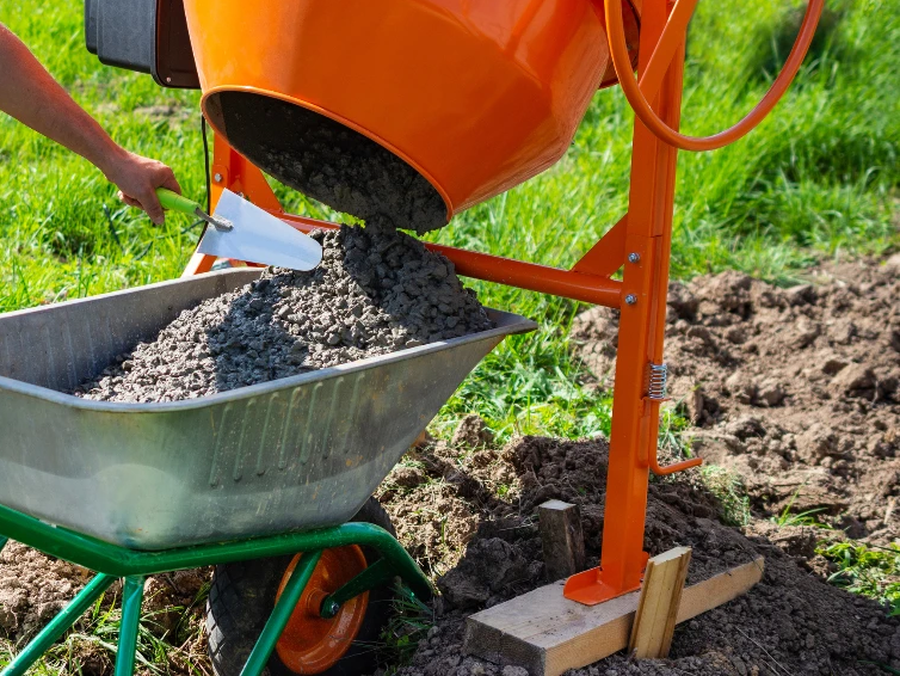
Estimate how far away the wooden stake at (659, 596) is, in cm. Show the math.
Opposite edges: (674, 547), (648, 658)
True size ≈ 16.8 cm
Size in pixels = √((674 − 648)² + (658 − 547)²) = 114 px
Focal length ≈ 2580 px
Distance = focal length × true size / size in pixels = 2580 × 16.8 / 114 = 380.2 cm
